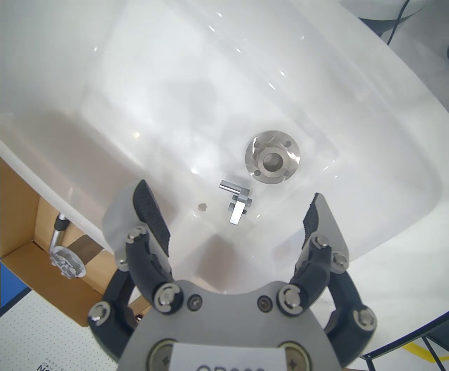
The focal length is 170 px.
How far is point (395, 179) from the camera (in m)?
0.164
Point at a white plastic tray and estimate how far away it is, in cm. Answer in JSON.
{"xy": [386, 104], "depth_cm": 13.9}
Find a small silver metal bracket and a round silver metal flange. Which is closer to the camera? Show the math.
Small silver metal bracket: pixel (238, 203), depth ≈ 19.3 cm
Round silver metal flange: pixel (271, 162), depth ≈ 17.3 cm
Comparison: 17.3 < 19.3
Closer: round silver metal flange
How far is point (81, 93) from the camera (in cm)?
18.6
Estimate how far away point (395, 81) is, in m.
0.130
